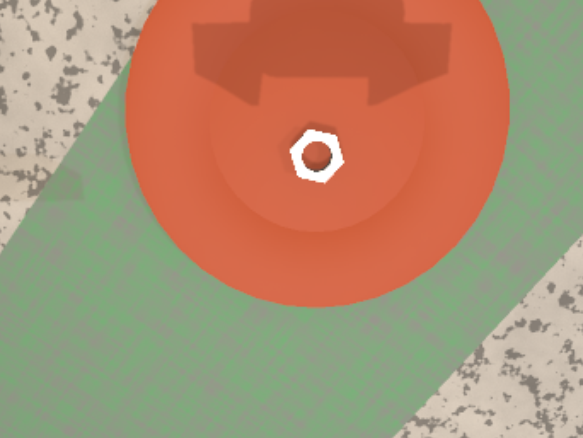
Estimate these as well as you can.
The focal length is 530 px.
Question: The nut @ (x=333, y=161) is how far from the plate @ (x=323, y=63)? Use mm.
Answer: Roughly 66 millimeters.

Question: How much distance lies between the spot at pixel (x=435, y=212) and the spot at pixel (x=111, y=92), point to point? Use mm.
Answer: Roughly 240 millimeters.

Question: the depth at the plate @ (x=323, y=63)? Use mm.
Answer: Roughly 365 millimeters.

